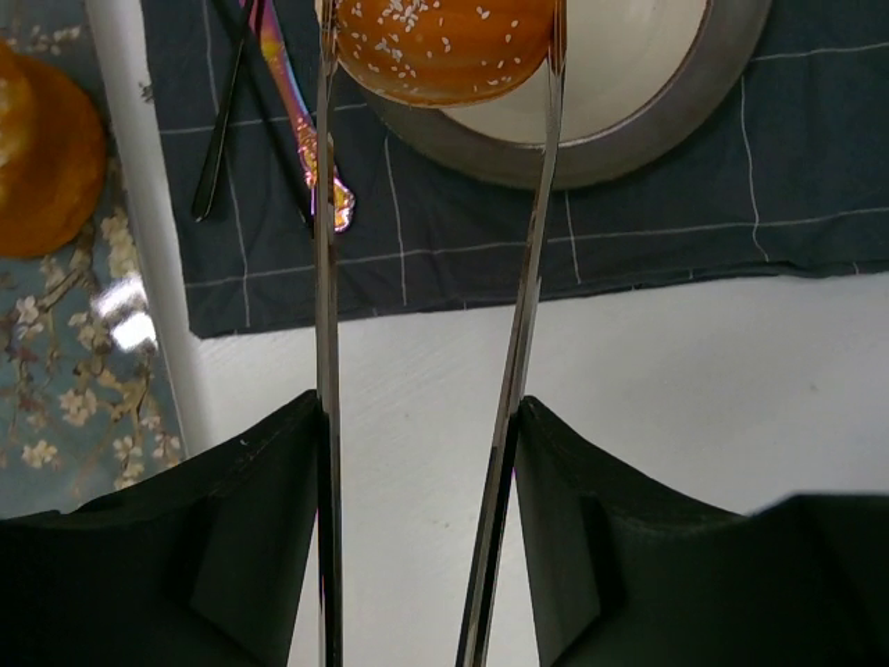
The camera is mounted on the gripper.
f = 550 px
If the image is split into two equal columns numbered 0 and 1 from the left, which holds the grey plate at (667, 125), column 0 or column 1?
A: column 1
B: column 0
A: column 1

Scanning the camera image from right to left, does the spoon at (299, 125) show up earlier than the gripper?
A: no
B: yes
A: no

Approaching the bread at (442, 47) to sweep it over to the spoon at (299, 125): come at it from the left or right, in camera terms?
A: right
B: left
A: right

